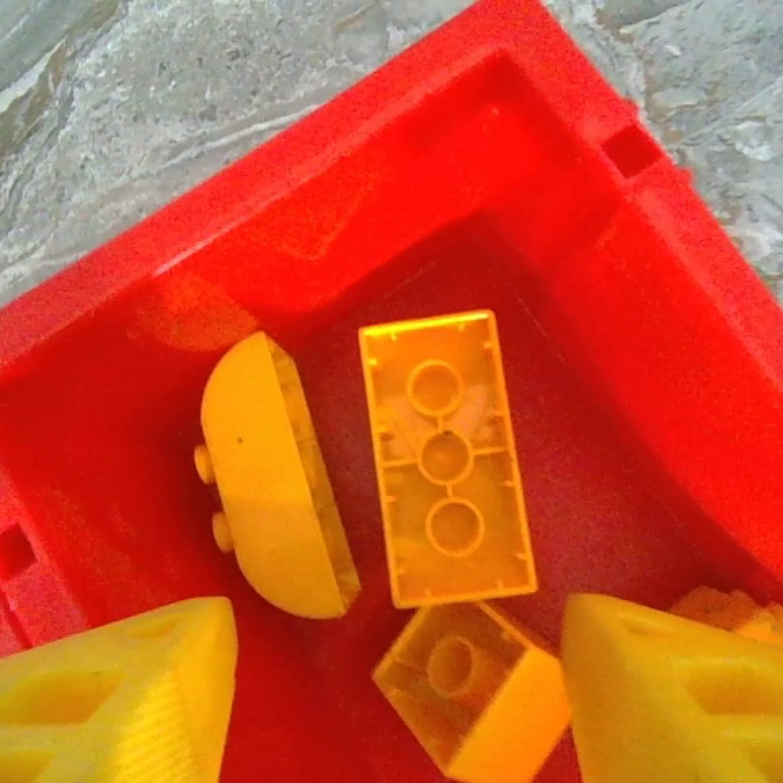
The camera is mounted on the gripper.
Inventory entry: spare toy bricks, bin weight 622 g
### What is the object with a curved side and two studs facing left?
It is a rounded orange toy building brick lying on its side.

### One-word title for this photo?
Bricks

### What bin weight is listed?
622 g

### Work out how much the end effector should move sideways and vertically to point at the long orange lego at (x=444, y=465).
1.0 centimetres to the right, 0.2 centimetres up

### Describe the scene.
Several orange toy building bricks lie in a red plastic bin. The bin sits on a grey, stone-patterned surface. Two yellow gripper fingers reach in from the bottom corners.

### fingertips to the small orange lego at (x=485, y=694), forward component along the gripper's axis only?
2.3 centimetres

